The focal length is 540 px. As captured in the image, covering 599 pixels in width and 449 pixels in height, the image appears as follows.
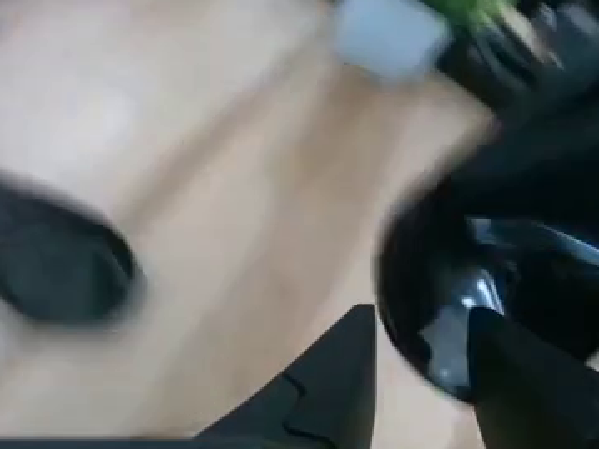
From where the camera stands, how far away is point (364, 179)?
326mm

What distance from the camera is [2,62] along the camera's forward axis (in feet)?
0.93

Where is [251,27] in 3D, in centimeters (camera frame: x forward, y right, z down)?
(36.4, -3.0, -12.9)

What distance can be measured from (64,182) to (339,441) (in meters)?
0.23

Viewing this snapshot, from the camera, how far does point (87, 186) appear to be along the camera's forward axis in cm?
26.4

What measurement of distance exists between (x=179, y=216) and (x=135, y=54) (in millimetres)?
107

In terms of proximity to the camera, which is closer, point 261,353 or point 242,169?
point 261,353

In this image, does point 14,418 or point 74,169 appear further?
point 74,169

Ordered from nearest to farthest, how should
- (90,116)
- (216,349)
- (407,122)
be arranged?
(216,349), (90,116), (407,122)

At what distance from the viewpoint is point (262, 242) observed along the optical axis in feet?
0.91

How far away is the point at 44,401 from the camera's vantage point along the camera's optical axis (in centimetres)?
21.0

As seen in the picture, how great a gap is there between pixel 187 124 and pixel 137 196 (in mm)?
55

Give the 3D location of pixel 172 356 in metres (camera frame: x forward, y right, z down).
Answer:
(0.233, -0.052, 0.055)

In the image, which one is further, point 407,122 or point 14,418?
point 407,122

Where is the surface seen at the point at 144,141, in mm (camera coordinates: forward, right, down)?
(287, -77, -42)

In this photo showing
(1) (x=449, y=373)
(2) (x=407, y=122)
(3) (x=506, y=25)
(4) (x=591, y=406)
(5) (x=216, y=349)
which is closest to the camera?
(4) (x=591, y=406)

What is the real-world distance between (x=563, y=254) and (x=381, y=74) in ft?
0.94

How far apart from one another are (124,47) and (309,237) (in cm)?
14.8

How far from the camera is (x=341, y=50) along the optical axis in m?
0.38

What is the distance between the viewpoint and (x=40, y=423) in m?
0.21

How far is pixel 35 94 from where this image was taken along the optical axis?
28.1 centimetres

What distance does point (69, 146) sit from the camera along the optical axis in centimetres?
27.2
